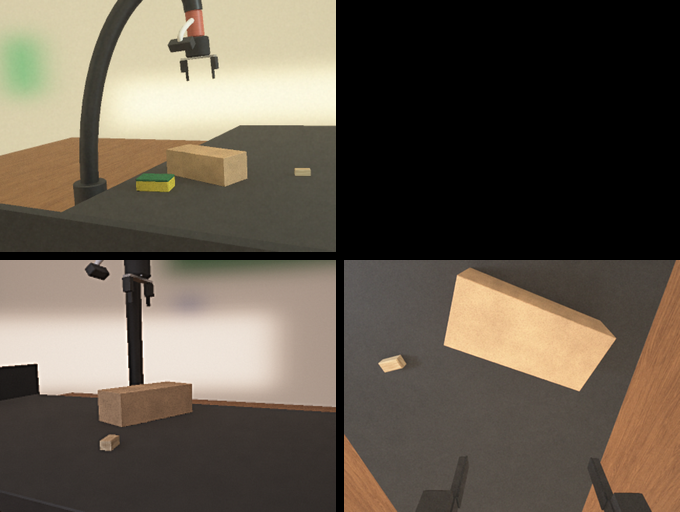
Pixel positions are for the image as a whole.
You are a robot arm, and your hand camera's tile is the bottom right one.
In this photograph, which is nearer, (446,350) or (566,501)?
(446,350)

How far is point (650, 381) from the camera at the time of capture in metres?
1.29

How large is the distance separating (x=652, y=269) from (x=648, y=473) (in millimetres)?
2025

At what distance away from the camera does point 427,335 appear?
0.38m

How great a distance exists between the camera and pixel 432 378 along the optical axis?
0.43 meters

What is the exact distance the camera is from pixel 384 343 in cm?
39.2

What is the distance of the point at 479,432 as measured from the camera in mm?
517

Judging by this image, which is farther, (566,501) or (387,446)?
(566,501)

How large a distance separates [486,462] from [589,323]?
45.0 centimetres

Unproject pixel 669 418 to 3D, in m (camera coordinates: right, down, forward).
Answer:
(1.088, 0.223, 1.459)

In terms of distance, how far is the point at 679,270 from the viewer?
953 mm

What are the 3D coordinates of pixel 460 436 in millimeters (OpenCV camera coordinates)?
(-129, 128, 531)

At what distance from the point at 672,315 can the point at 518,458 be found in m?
1.08

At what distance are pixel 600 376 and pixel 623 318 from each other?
11.4 cm

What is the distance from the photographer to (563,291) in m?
0.33

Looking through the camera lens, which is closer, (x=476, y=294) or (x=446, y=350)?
(x=476, y=294)

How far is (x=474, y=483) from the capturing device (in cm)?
65.3
